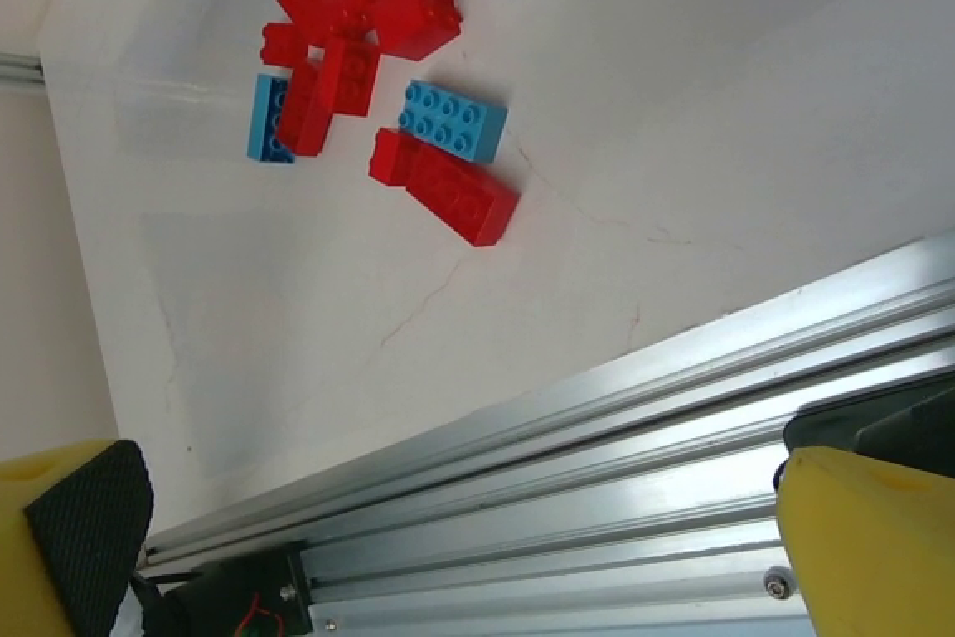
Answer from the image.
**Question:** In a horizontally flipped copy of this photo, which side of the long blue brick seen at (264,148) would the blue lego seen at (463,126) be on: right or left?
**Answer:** left

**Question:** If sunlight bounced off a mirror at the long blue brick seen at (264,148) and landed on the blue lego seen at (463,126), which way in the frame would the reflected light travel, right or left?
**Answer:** right

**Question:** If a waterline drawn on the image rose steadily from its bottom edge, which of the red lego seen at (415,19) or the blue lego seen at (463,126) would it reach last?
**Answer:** the red lego

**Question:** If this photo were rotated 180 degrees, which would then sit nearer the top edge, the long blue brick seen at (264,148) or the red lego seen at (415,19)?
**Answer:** the long blue brick

